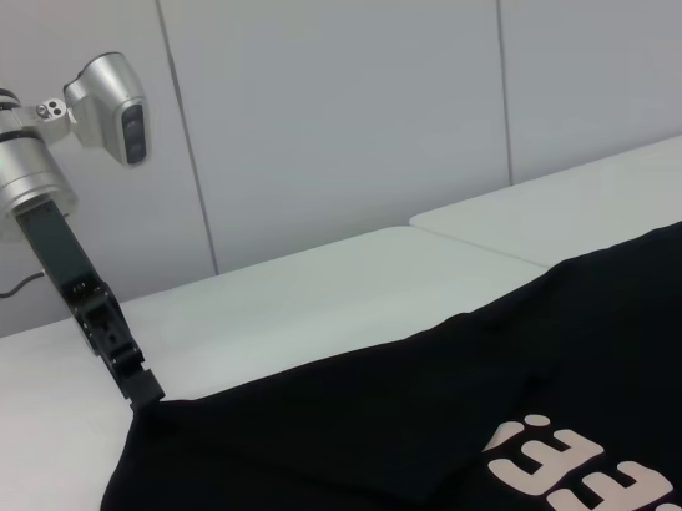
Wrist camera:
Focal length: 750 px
1. Can you tell if pixel (232, 271) is closer to the camera than pixel (668, 391)? Reply YES or NO.
NO
2. If I'm looking through this camera, how far away is the white panelled wall near (333, 99)? Answer in a sentence.
The depth is 86.2 centimeters.
3. From where this photo was taken, how far away is pixel (630, 238)? Tell me briefly.
Maybe 70.2 centimeters.
4. I'd like to know the distance between pixel (303, 190) and pixel (668, 391). Tell me briefly.
51.9 centimeters
5. Tell me the distance from the viewpoint to pixel (303, 190). Tell me briefly.
About 87.5 centimeters.
6. Checking: how far is pixel (354, 127) from my camera right now? Answer in a sentence.
That's 88.1 centimeters.
7. depth from camera for pixel (137, 11)
Tell me briefly.
Roughly 76.3 centimeters.
